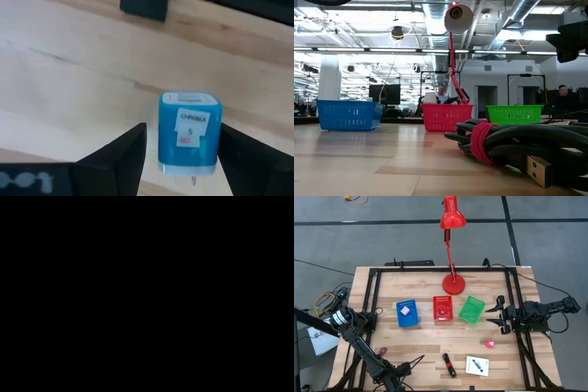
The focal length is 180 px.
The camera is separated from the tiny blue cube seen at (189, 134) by three inches.
